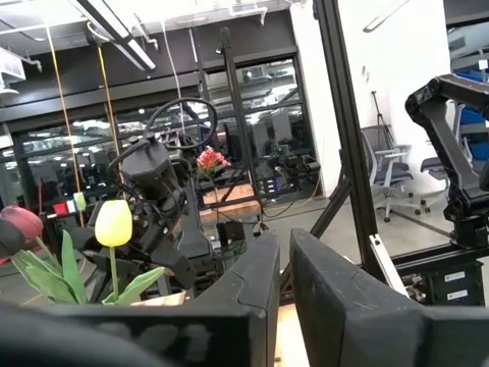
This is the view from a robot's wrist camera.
Compared with the fingertips, the green stem seen at (113,256) sits off to the side by 17.4 centimeters to the left.
To be level with the green stem seen at (113,256), the gripper must still advance 22.8 centimeters.
In the tool frame, the green stem seen at (113,256)'s up/down displacement from the approach line is 14.7 centimeters down.
